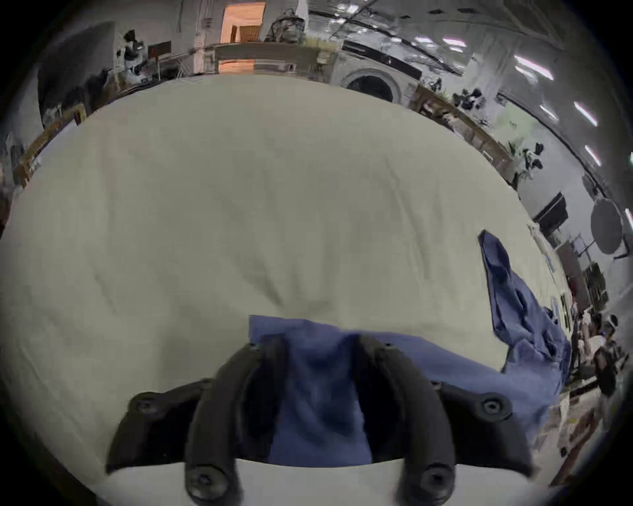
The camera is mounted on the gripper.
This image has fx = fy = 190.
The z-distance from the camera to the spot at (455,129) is 2.74 meters.
